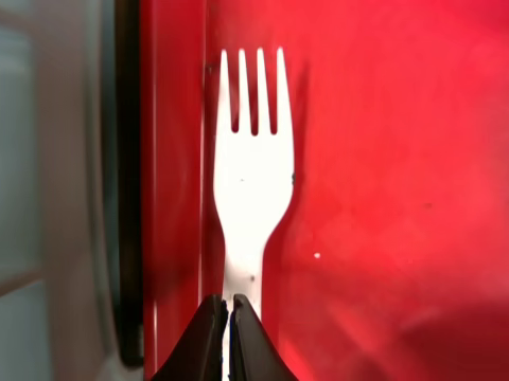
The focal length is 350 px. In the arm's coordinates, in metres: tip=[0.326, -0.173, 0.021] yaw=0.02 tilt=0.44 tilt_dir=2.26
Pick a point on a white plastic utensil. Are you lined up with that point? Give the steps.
White plastic utensil: at (255, 157)
Going straight down, the gripper lands at: (237, 294)
Offset right in the image ≈ 0.004 m
Offset up in the image ≈ 0.043 m
Image right, in the arm's axes = (cos(yaw), sin(yaw)) = (cos(0.02), sin(0.02)) = (1.000, 0.020)
Image up, in the arm's axes = (-sin(yaw), cos(yaw)) = (-0.020, 1.000)
Move = offset right × image right + offset up × image up = 0.004 × (1.000, 0.020) + 0.043 × (-0.020, 1.000) = (0.003, 0.043) m
Target = tip + move = (0.326, -0.173) + (0.003, 0.043) = (0.329, -0.130) m
Length of the move = √(0.003² + 0.043²) = 0.043 m
Lined up (within 0.02 m)? 0.043 ≥ 0.02, so no
